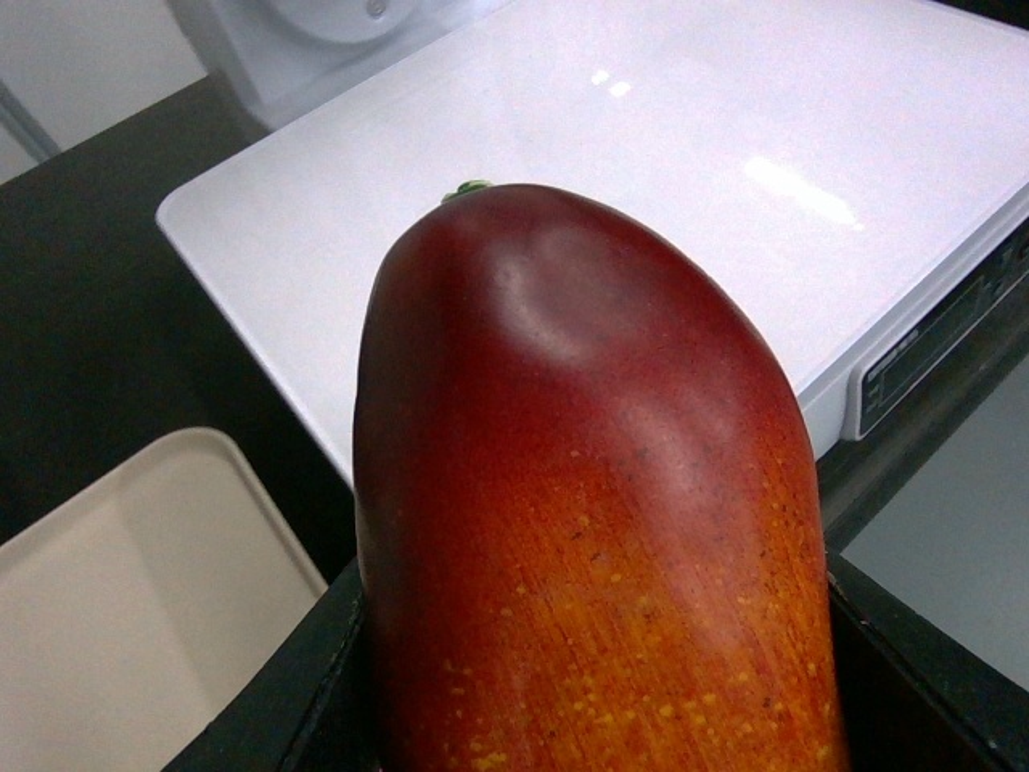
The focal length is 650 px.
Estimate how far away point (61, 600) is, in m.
0.301
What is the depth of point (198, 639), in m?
0.281
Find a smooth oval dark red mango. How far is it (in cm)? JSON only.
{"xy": [590, 554], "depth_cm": 6.3}
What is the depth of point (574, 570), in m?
0.062
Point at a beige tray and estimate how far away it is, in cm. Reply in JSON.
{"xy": [151, 594], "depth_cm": 29.6}
